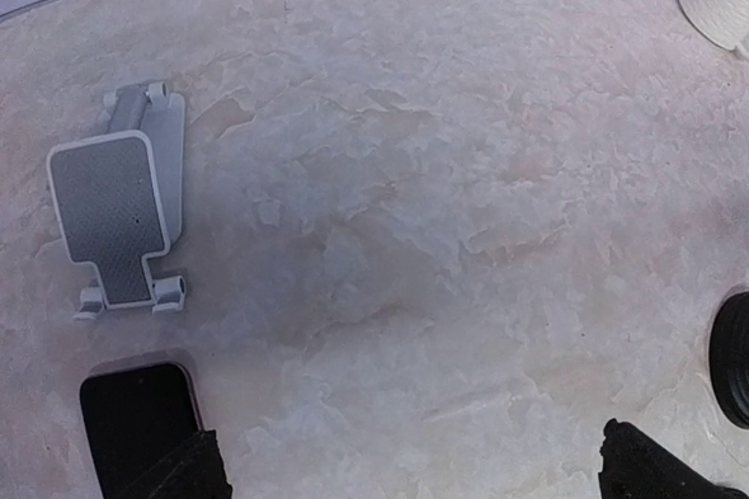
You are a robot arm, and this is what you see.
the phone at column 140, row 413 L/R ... left
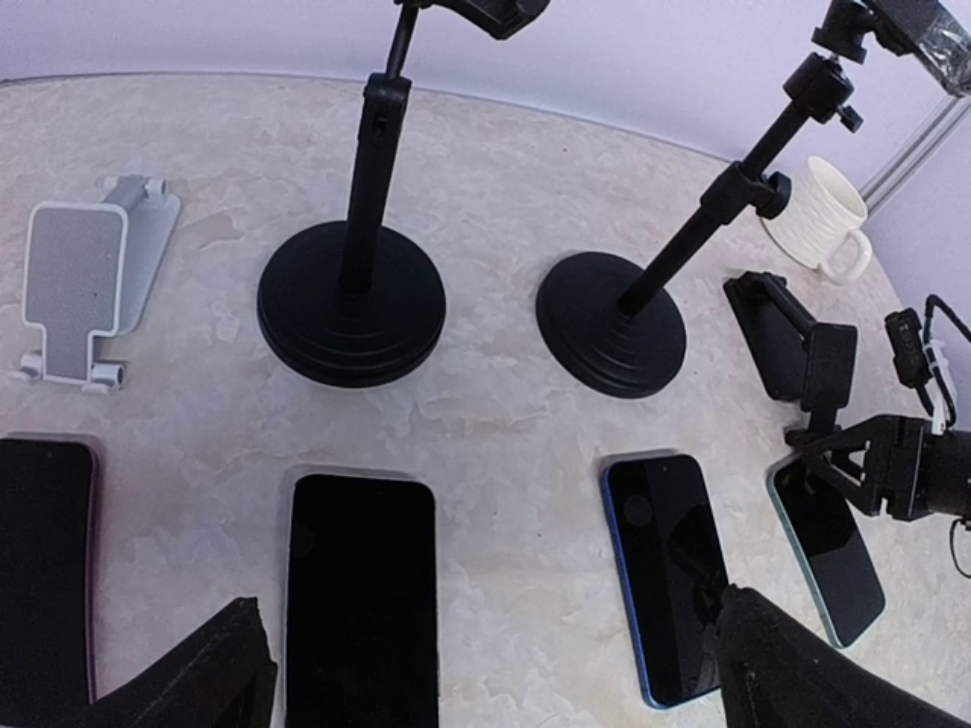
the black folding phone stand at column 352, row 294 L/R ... left
